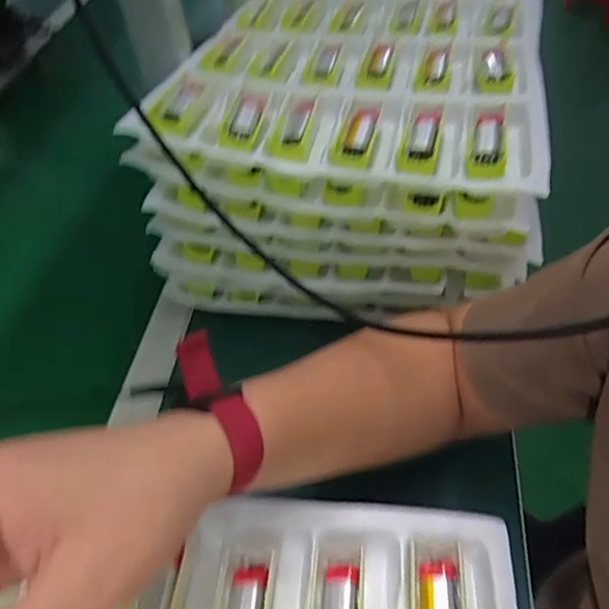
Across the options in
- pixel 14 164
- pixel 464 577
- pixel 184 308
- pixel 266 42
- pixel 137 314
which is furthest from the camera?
pixel 14 164

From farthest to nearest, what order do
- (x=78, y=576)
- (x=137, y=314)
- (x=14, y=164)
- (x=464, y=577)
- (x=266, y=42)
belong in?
(x=14, y=164)
(x=137, y=314)
(x=266, y=42)
(x=464, y=577)
(x=78, y=576)

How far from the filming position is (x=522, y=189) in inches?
15.56

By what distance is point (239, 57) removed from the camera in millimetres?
577

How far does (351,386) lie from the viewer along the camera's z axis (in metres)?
0.331

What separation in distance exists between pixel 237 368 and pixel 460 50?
1.309ft

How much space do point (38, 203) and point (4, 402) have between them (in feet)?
1.665

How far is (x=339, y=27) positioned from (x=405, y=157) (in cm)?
26.4

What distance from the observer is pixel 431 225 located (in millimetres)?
425

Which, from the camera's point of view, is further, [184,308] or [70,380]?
[70,380]

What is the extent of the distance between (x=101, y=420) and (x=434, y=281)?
0.762 meters

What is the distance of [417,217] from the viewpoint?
0.423 meters

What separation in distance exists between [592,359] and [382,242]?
0.192 meters

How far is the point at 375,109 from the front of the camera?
47.0 cm

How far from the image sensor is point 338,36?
22.86 inches

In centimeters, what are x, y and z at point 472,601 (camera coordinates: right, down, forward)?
(9.0, 15.8, 31.0)

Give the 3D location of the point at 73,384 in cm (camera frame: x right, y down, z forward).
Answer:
(-38.4, 13.2, 98.6)

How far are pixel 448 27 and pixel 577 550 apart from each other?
512 mm

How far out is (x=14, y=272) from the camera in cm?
84.3

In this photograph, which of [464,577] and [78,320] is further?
[78,320]

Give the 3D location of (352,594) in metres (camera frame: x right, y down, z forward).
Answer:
(0.025, 0.152, 0.308)

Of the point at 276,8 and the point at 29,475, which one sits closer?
the point at 29,475

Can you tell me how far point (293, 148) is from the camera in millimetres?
435
